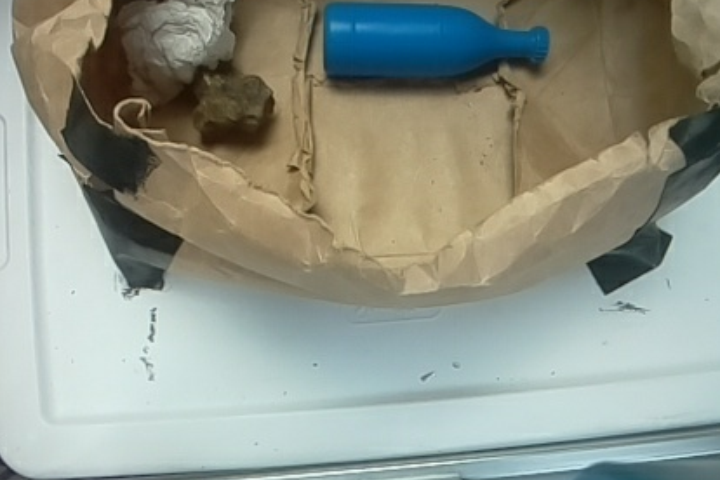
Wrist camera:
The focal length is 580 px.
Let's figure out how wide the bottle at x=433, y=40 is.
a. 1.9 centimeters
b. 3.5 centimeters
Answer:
b.
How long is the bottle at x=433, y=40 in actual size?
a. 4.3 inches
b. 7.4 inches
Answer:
a.
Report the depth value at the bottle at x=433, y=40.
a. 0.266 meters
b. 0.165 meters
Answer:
a.
